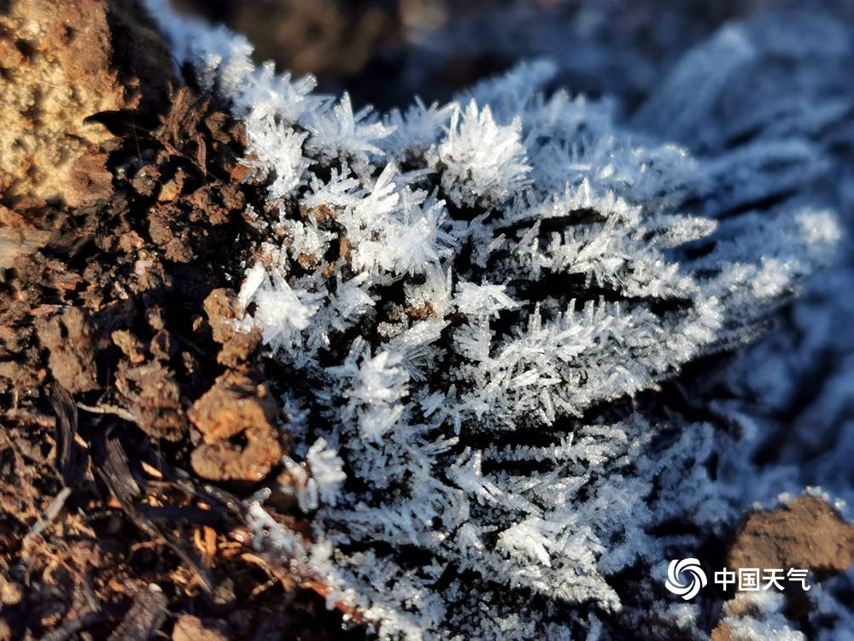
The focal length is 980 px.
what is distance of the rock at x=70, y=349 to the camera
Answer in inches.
I'd estimate 5.7 inches.
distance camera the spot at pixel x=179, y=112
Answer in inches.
Its depth is about 6.4 inches.
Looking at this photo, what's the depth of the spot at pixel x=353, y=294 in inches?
6.2 inches, roughly.
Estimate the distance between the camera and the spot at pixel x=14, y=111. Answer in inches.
I'd estimate 6.0 inches.
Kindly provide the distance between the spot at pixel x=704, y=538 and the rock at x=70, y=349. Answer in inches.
Estimated: 4.6 inches.
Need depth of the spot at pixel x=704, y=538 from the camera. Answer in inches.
7.1 inches from the camera.
